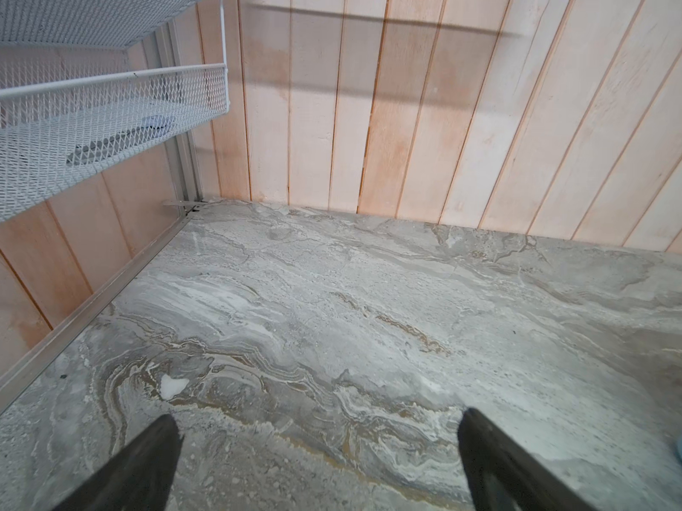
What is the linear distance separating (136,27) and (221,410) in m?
0.350

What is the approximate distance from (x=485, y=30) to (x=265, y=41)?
0.279 metres

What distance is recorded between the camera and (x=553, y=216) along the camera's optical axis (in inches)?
19.12

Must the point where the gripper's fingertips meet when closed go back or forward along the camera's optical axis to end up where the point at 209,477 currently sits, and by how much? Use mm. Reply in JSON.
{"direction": "forward", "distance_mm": 73}

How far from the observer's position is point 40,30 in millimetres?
207

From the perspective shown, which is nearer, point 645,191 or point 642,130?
point 642,130

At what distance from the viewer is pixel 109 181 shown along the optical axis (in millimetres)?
327

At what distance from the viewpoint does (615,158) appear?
0.439 metres

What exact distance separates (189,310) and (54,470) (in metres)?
0.133

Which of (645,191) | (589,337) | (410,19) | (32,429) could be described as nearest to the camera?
(32,429)

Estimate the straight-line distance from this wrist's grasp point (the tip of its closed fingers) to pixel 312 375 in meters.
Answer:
0.142

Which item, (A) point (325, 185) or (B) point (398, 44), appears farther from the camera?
(A) point (325, 185)

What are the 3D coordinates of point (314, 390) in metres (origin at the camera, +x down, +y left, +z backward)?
(0.098, 0.021, -0.219)

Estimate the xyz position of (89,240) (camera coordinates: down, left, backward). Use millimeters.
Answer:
(-16, 288, -306)

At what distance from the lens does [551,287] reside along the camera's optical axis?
0.358 meters

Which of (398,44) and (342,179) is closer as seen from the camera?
(398,44)

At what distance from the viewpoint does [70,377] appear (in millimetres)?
200

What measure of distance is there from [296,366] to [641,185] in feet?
1.803

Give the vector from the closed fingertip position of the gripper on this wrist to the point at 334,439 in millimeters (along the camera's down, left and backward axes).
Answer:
(64, -4, -101)

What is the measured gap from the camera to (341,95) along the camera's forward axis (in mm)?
415

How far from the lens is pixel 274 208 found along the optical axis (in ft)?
1.438

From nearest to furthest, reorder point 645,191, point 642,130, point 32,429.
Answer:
point 32,429, point 642,130, point 645,191

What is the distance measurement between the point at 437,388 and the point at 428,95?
1.165 feet

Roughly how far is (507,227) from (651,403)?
0.292 m

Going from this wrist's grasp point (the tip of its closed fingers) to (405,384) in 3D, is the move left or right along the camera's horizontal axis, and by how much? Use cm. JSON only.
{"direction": "right", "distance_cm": 5.9}

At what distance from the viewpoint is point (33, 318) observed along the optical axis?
0.824ft

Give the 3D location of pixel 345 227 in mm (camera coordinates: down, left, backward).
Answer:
(-37, -4, -417)
